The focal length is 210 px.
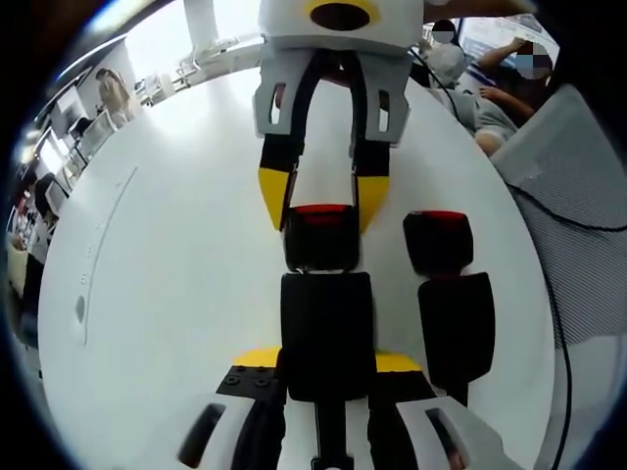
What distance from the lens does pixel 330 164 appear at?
19.1 centimetres

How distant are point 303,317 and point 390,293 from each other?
0.068 meters

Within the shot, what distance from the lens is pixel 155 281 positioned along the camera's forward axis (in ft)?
0.460

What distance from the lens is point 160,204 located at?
178mm

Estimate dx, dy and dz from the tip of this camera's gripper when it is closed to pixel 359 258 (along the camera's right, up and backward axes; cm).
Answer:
(2.3, 5.2, -3.4)

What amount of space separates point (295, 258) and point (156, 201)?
0.193 m

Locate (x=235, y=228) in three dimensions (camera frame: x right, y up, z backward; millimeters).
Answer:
(-72, 17, -161)

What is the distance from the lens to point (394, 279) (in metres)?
0.142

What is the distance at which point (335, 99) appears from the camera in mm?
262

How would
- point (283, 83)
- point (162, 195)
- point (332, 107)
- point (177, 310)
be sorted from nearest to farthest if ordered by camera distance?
point (283, 83) < point (177, 310) < point (162, 195) < point (332, 107)

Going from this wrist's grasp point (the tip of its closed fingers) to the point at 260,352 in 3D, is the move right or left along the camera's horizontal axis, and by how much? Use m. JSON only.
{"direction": "left", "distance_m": 0.035}

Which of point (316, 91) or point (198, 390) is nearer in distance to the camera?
point (198, 390)

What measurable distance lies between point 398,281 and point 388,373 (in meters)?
0.077

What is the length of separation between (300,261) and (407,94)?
38.9 cm

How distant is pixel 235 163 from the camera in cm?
19.7

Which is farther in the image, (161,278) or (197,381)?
(161,278)

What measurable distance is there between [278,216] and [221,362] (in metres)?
0.113

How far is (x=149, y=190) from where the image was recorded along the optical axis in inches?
7.48

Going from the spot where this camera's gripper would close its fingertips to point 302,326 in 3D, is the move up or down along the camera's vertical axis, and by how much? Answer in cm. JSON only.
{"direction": "up", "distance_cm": 1.9}

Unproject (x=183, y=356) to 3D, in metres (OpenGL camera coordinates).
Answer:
(-0.104, -0.081, -0.115)

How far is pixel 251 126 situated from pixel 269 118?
0.507ft

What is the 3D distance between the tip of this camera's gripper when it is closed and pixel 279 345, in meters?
0.033

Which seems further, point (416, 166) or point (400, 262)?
point (416, 166)

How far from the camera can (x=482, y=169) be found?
0.661 ft

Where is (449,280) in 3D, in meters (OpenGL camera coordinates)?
(0.078, -0.019, -0.110)

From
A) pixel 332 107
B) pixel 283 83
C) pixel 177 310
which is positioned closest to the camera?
pixel 283 83

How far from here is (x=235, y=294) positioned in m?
0.138
